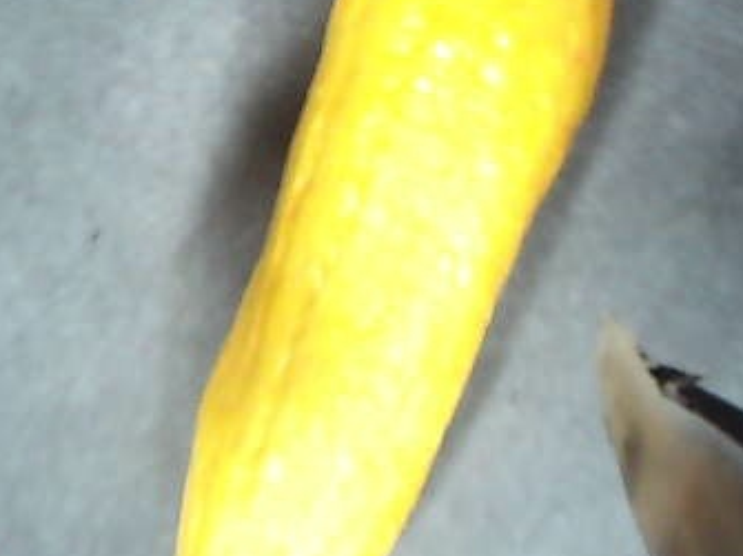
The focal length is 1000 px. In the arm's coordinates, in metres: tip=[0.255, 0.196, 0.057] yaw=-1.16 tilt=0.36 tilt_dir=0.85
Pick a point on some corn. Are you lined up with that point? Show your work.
Corn: at (404, 246)
Going straight down, the gripper lands at: (282, 362)
Offset right in the image ≈ 0.016 m
Offset up in the image ≈ 0.017 m
Image right, in the arm's axes = (cos(yaw), sin(yaw)) = (cos(-1.16), sin(-1.16)) = (0.399, -0.917)
Image up, in the arm's axes = (-sin(yaw), cos(yaw)) = (0.917, 0.399)
Move = offset right × image right + offset up × image up = 0.016 × (0.399, -0.917) + 0.017 × (0.917, 0.399) = (0.022, -0.008) m
Goal = tip + move = (0.255, 0.196) + (0.022, -0.008) = (0.277, 0.188) m
Length of the move = √(0.022² + (-0.008)²) = 0.023 m
Lined up (within 0.02 m)? 0.023 ≥ 0.02, so no
